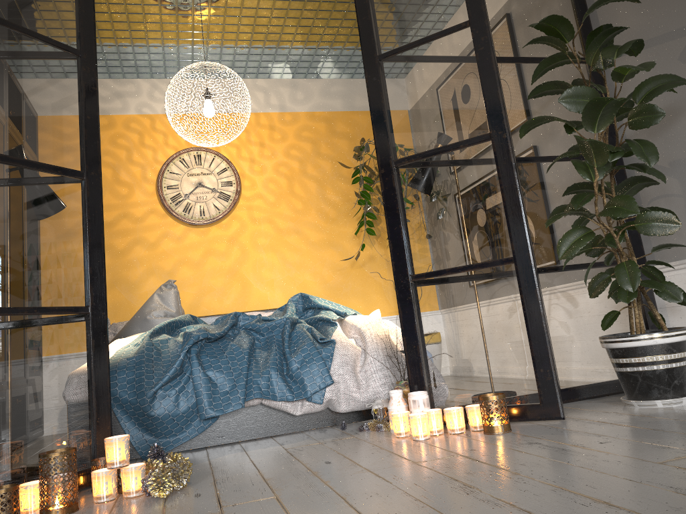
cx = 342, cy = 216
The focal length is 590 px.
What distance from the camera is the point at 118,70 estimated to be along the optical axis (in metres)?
5.20

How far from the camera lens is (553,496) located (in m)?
1.38

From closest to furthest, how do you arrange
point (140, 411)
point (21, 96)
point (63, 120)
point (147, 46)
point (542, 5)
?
1. point (21, 96)
2. point (63, 120)
3. point (140, 411)
4. point (542, 5)
5. point (147, 46)

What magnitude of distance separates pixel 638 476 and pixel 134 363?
7.17 ft

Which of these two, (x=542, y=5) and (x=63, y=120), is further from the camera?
(x=542, y=5)

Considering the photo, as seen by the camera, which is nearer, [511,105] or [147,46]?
[511,105]

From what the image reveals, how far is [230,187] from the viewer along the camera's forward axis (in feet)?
17.5

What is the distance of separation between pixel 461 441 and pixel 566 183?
155 centimetres

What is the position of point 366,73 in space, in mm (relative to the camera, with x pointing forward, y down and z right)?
(2967, -718, 119)

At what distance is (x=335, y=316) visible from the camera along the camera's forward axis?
10.9 feet

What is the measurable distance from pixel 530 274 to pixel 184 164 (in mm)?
3636

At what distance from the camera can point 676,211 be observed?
2906 mm

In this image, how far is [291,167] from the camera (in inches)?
219

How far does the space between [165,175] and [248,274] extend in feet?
3.76

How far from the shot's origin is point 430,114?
2.78 meters

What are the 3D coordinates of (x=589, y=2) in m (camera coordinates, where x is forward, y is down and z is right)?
(3.41, -1.23, 1.41)

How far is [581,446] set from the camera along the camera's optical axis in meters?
1.86

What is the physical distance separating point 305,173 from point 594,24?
9.60ft

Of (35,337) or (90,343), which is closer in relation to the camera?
(35,337)

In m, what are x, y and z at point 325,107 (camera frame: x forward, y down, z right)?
(5.80, -1.07, -0.17)

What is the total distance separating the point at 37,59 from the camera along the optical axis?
2370mm

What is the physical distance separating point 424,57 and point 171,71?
3.22 meters

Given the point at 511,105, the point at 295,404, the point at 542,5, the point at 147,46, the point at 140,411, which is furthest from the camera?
the point at 147,46
